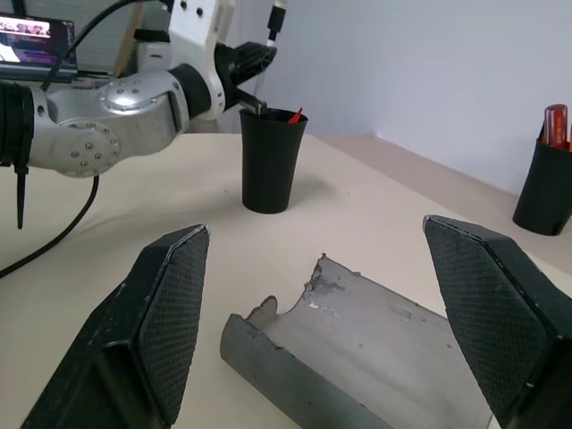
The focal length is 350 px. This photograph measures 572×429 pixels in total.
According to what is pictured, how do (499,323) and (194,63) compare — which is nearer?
(499,323)

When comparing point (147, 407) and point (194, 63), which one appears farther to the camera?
point (194, 63)

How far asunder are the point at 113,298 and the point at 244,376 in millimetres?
185

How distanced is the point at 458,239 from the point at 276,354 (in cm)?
15.6

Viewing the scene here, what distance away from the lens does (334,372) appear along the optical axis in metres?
0.24

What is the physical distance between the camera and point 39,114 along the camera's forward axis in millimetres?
251

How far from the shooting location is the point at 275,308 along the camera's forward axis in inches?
11.08

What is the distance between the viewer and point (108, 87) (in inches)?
11.34

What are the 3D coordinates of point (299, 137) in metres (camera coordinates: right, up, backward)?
(0.022, 0.088, -0.412)

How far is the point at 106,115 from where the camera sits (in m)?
0.27

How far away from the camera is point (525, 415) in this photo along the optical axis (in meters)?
0.06

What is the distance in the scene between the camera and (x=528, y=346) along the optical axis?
6.1 cm

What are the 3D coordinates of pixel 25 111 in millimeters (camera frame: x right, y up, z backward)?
(-181, 72, -246)

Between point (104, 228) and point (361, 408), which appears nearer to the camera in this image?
point (361, 408)

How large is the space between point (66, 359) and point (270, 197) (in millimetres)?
382

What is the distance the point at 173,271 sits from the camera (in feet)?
0.24

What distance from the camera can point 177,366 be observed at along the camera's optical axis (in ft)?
0.24

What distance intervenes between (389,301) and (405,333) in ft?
0.09

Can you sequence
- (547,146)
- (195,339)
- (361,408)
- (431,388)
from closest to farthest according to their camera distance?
(195,339)
(361,408)
(431,388)
(547,146)

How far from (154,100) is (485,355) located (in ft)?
0.95

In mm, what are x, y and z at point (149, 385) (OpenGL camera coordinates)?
(-23, -31, -62)

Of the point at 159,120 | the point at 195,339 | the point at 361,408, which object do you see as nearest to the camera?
the point at 195,339
